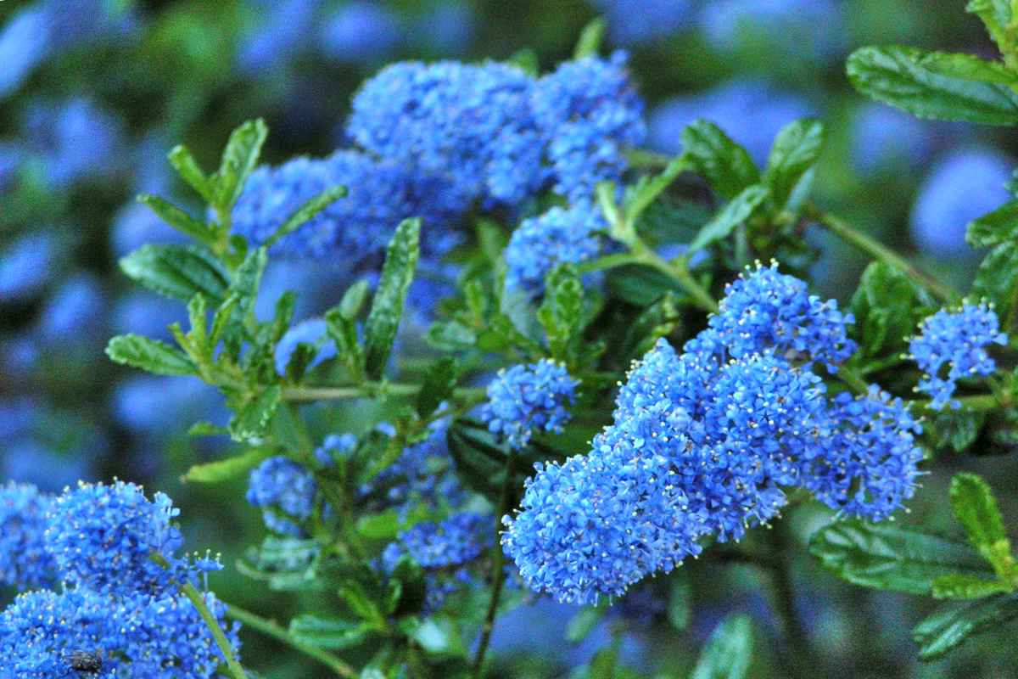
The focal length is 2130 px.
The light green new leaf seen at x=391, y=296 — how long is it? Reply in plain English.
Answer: Around 3.1cm, longest side.
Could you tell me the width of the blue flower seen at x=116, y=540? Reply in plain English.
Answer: About 2.5cm across.
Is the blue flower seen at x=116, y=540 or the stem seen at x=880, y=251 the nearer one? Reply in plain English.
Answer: I'd say the blue flower.
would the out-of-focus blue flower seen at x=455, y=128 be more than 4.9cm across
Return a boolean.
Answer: False
